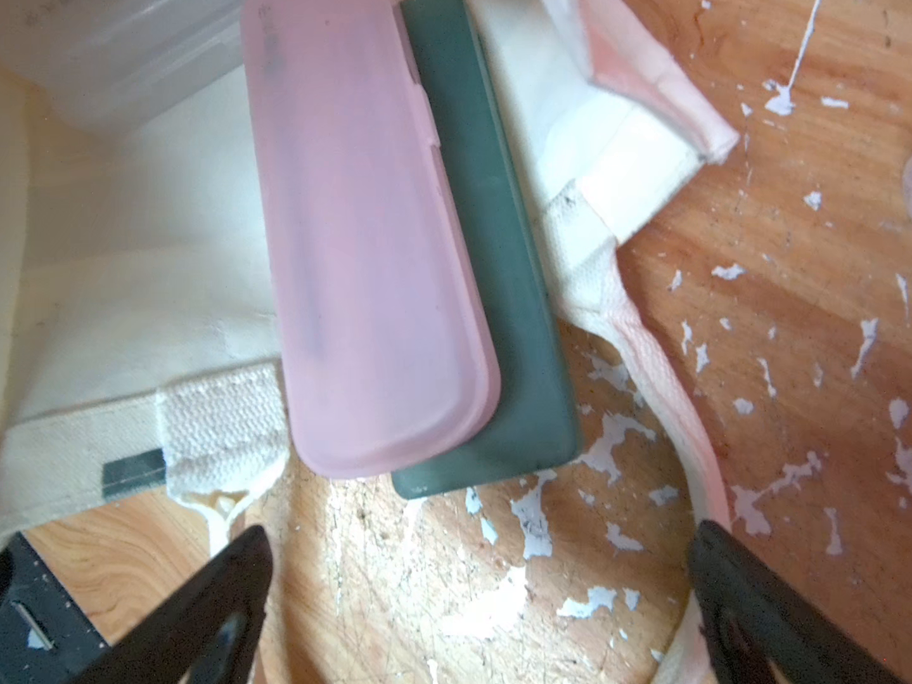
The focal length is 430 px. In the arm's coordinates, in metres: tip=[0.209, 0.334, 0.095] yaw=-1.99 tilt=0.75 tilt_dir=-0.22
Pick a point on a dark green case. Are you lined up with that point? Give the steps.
Dark green case: pixel (527, 438)
Where the gripper would land if it went straight down: (522, 494)
Gap right in the picture ≈ 0.006 m
Gap up in the picture ≈ 0.021 m
Picture right, in the arm's axes = (cos(yaw), sin(yaw)) = (cos(-1.99), sin(-1.99)) = (-0.407, -0.913)
Picture up, in the arm's axes = (-sin(yaw), cos(yaw)) = (0.913, -0.407)
Move = gap right × picture right + gap up × picture up = 0.006 × (-0.407, -0.913) + 0.021 × (0.913, -0.407) = (0.017, -0.014) m
New position = tip + move = (0.209, 0.334) + (0.017, -0.014) = (0.226, 0.320) m
Length of the move = √(0.017² + (-0.014)²) = 0.022 m
Lined up (within 0.02 m)? 0.022 ≥ 0.02, so no
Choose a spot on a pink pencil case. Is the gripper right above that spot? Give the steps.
Pink pencil case: pixel (392, 378)
Where the gripper would land if it went straight down: (522, 494)
Gap right in the picture ≈ -0.036 m
Gap up in the picture ≈ 0.039 m
Picture right, in the arm's axes = (cos(yaw), sin(yaw)) = (cos(-1.99), sin(-1.99)) = (-0.407, -0.913)
Picture up, in the arm's axes = (-sin(yaw), cos(yaw)) = (0.913, -0.407)
Move = gap right × picture right + gap up × picture up = -0.036 × (-0.407, -0.913) + 0.039 × (0.913, -0.407) = (0.050, 0.017) m
New position = tip + move = (0.209, 0.334) + (0.050, 0.017) = (0.259, 0.351) m
Length of the move = √(0.050² + 0.017²) = 0.053 m
Lined up (within 0.02 m)? 0.053 ≥ 0.02, so no
